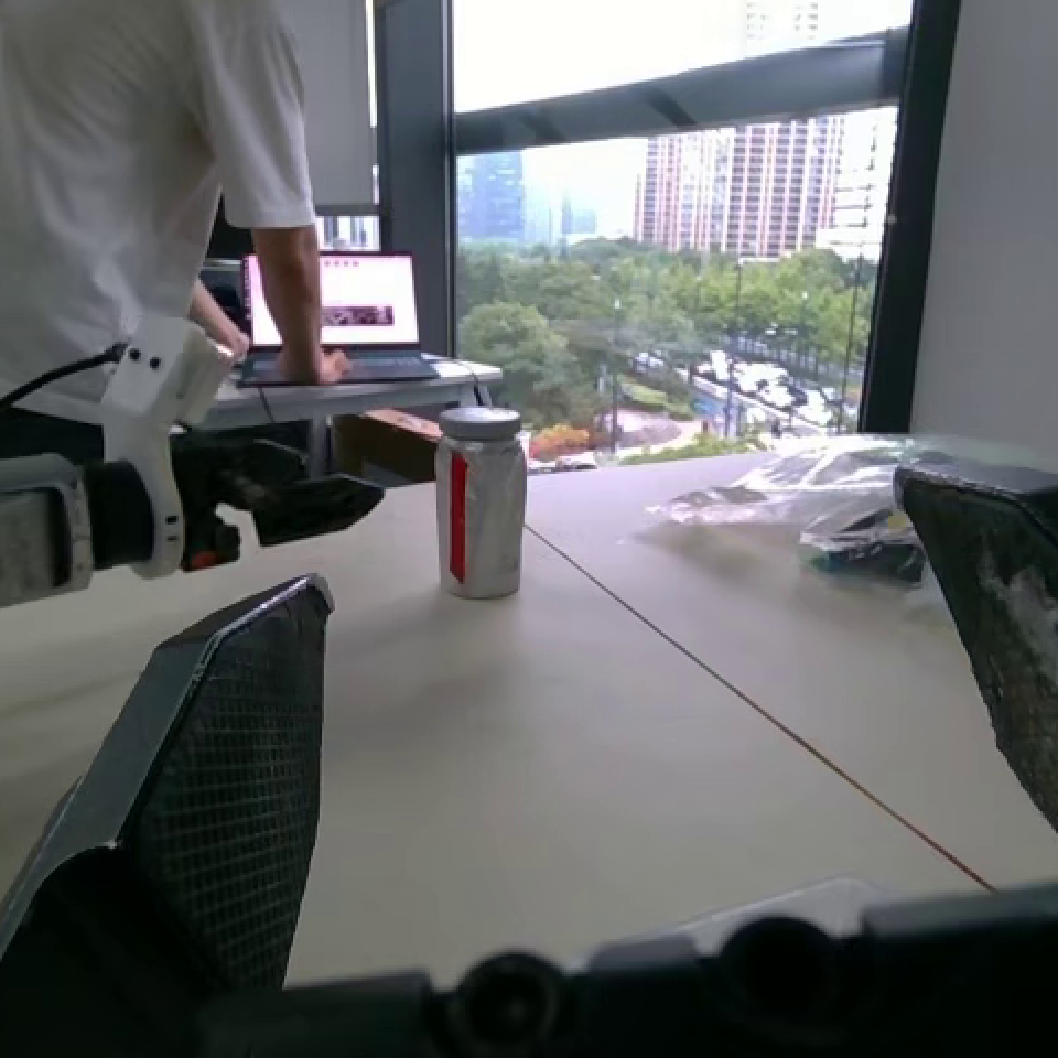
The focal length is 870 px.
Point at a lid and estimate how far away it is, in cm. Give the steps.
Pixel: (470, 424)
Edge pixels: (439, 423), (521, 423)
Size in pixels = 521 - 439 = 82 px
Physical size ≈ 4.8 cm
Depth = focal length · physical size / size in pixels = 870 · 4.8 / 82 = 50.9 cm
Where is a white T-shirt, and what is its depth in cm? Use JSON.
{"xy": [62, 142], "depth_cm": 90.1}
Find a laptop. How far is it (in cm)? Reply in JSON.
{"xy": [366, 287], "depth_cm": 159.4}
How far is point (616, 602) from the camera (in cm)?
53.5
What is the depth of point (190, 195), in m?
0.98
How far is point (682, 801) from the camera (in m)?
0.34
